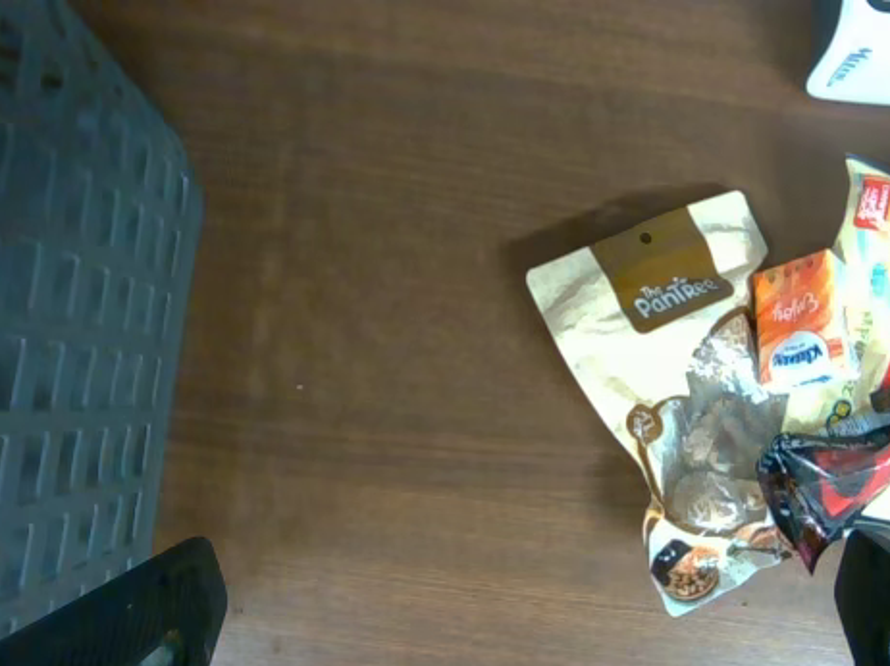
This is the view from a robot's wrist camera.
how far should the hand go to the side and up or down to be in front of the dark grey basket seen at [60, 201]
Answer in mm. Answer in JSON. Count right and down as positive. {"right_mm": -195, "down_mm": -14}
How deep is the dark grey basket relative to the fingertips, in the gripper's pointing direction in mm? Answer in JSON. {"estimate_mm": 184}
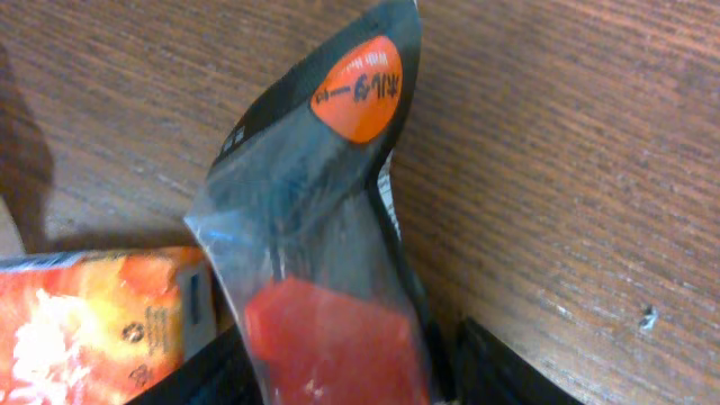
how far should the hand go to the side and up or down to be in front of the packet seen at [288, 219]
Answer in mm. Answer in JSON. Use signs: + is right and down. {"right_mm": -13, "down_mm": -39}
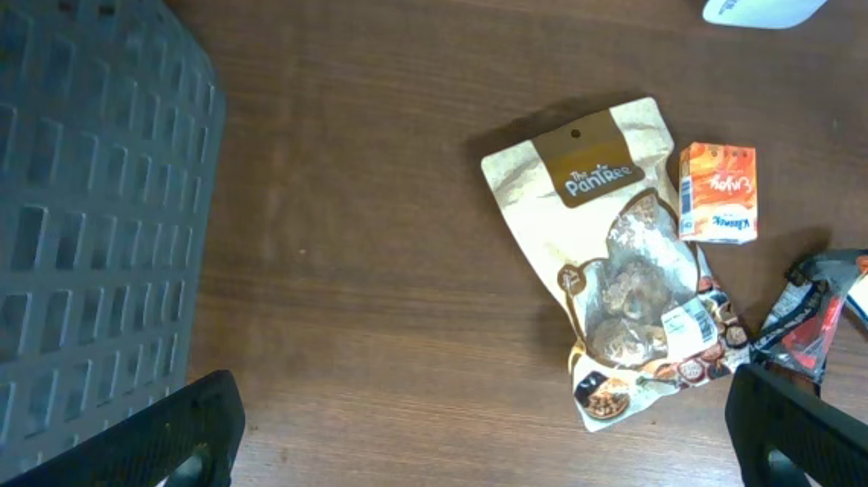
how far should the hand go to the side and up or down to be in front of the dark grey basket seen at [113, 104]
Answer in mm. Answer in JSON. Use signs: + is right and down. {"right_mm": -195, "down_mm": -14}
